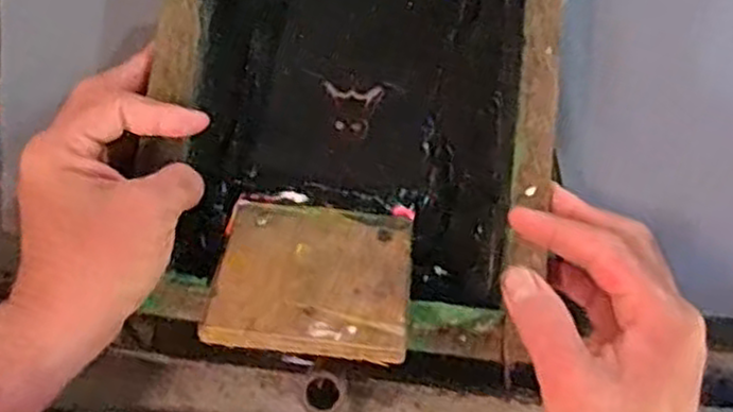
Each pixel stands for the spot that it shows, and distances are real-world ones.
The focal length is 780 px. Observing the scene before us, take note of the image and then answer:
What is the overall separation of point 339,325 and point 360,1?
0.203m

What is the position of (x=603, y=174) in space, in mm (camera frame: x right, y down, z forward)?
(142, -20, 481)

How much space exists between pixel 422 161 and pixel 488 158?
0.039 metres

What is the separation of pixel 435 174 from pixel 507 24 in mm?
103

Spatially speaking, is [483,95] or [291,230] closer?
[291,230]

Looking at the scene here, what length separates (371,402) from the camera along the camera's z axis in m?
0.458

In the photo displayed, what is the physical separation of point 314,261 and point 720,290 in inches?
9.61

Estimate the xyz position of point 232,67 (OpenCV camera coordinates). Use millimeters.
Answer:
(-81, -83, 463)

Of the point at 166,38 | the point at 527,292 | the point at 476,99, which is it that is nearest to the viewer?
the point at 527,292

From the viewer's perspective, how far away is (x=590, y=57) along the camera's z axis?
1.595 feet

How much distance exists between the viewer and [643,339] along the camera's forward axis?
357 millimetres

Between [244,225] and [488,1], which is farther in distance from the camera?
[488,1]

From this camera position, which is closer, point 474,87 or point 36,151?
point 36,151

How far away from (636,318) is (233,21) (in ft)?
0.900

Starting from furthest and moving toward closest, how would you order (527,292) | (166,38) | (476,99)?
(476,99) > (166,38) > (527,292)

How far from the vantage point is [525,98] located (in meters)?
0.437

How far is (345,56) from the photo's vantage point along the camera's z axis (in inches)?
18.71

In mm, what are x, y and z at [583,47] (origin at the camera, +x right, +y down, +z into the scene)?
(134, -99, 487)

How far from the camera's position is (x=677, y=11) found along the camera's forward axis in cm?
49.7

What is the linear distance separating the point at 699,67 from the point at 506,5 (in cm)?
12.6

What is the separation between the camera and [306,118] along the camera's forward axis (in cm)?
47.1

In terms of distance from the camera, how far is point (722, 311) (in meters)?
0.477

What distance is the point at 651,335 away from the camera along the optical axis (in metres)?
0.357
